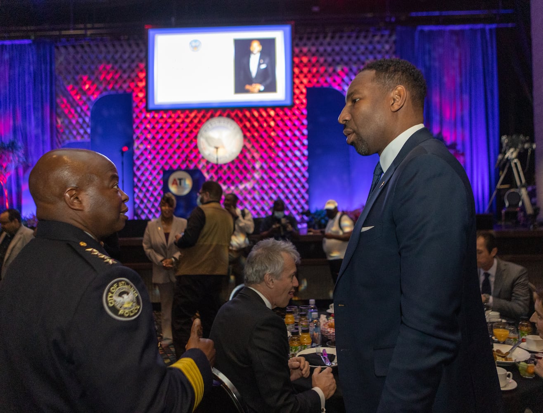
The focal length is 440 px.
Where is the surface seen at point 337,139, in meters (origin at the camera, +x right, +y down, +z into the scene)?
(0.98, -0.99, 6.46)

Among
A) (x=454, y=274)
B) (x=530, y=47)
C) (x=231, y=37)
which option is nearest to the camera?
(x=454, y=274)

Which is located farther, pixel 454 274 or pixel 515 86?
pixel 515 86

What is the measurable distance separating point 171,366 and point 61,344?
215 millimetres

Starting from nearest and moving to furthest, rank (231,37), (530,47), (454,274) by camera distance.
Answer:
(454,274) → (231,37) → (530,47)

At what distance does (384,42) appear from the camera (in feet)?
21.2

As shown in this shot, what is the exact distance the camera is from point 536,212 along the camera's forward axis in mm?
4434

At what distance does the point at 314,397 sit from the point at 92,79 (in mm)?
6602

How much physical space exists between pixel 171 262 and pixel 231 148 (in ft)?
8.62

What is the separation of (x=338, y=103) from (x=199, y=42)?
7.78 ft

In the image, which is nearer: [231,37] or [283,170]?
[231,37]

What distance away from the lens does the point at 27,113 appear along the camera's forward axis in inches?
265

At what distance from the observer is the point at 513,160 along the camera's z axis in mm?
5836

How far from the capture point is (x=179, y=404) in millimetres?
755

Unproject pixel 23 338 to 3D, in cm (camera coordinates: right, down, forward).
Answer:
(-40, 21, 70)

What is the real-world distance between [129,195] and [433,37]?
5.04 meters

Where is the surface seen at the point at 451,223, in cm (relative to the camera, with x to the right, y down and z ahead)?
(29, 3, 70)

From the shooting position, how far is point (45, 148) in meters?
6.63

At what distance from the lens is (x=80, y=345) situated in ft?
2.20

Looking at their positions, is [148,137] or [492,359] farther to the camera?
[148,137]

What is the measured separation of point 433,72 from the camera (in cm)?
634

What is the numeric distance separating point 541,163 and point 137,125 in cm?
532

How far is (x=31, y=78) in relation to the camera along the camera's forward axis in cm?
671
